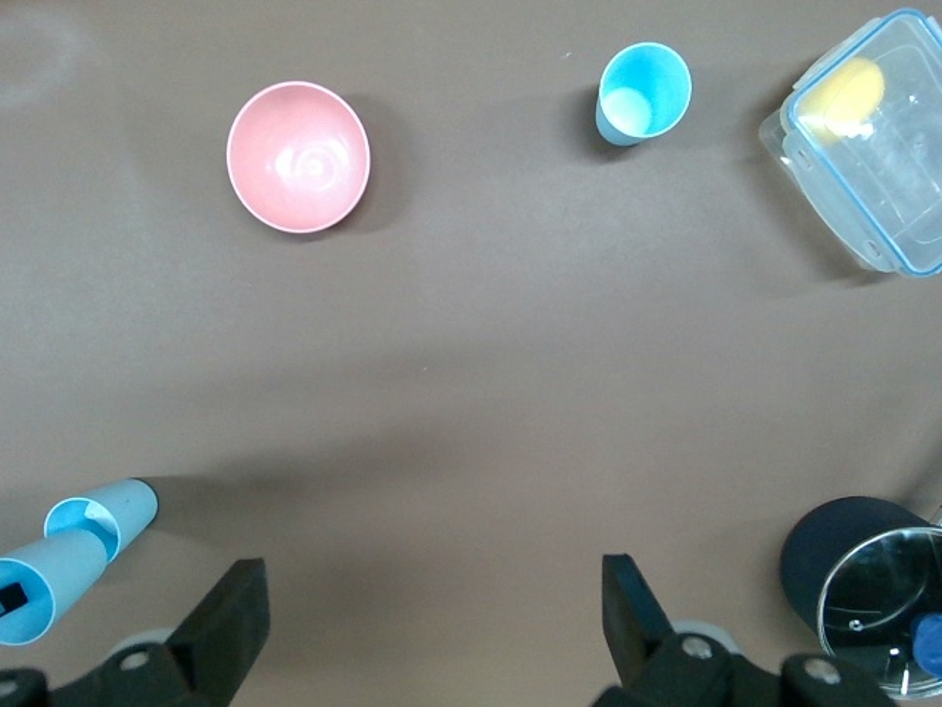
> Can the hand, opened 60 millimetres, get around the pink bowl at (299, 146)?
No.
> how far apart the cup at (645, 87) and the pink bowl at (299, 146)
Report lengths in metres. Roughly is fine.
0.34
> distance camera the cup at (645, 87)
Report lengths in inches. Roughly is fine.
21
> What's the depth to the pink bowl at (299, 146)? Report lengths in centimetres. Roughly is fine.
56
